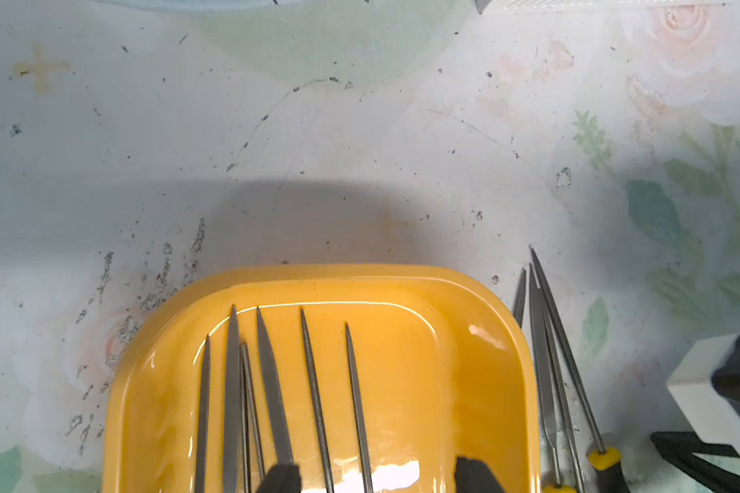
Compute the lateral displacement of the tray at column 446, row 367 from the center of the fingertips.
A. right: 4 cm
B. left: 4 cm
A. right: 4 cm
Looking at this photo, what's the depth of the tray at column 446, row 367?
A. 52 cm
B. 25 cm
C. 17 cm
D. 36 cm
B. 25 cm
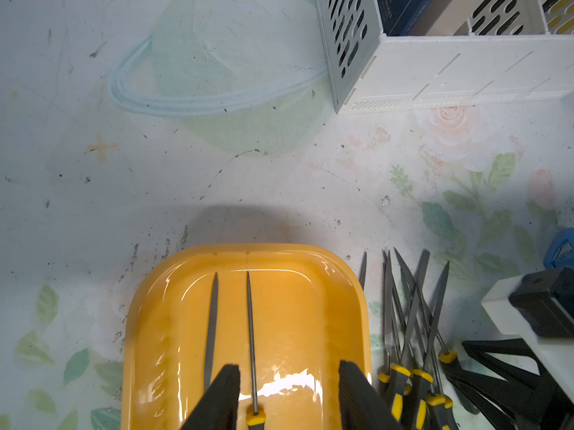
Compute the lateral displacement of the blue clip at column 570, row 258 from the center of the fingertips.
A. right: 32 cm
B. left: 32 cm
A. right: 32 cm
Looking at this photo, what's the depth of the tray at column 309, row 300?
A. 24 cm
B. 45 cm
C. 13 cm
A. 24 cm
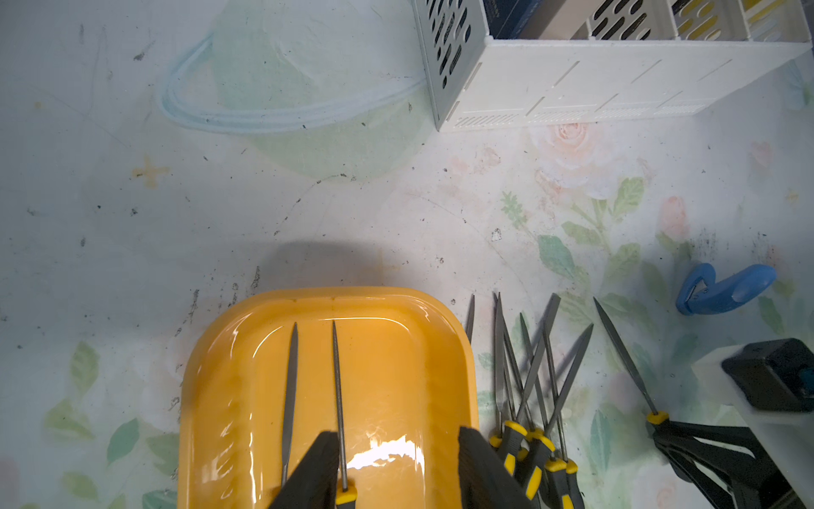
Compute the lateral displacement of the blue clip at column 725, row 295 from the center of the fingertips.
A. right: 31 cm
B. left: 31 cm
A. right: 31 cm
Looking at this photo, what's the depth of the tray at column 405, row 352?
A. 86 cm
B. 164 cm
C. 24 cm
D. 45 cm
C. 24 cm
